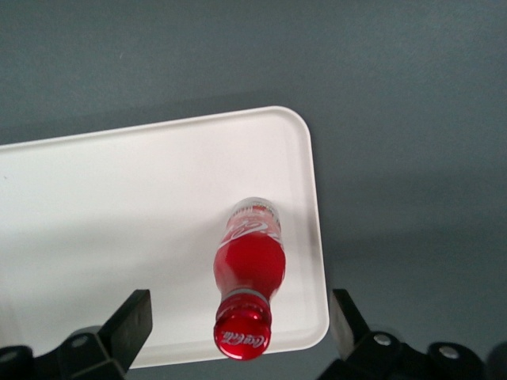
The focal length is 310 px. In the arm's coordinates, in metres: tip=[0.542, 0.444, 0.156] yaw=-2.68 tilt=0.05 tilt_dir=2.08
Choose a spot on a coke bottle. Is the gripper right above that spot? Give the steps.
Coke bottle: pixel (249, 267)
Going straight down, the gripper lands at: (241, 268)
Error right in the picture ≈ 0.004 m
Error up in the picture ≈ -0.001 m
Picture right, in the arm's axes = (cos(yaw), sin(yaw)) = (cos(-2.68), sin(-2.68)) = (-0.895, -0.445)
Picture up, in the arm's axes = (-sin(yaw), cos(yaw)) = (0.445, -0.895)
Move = error right * picture right + error up * picture up = 0.004 * (-0.895, -0.445) + (-0.001) * (0.445, -0.895) = (-0.004, -0.001) m
Target = tip + move = (0.542, 0.444) + (-0.004, -0.001) = (0.538, 0.443) m
Length of the move = sqrt((-0.004)^2 + (-0.001)^2) = 0.004 m
Lined up (within 0.02 m)? 0.004 < 0.02, so yes
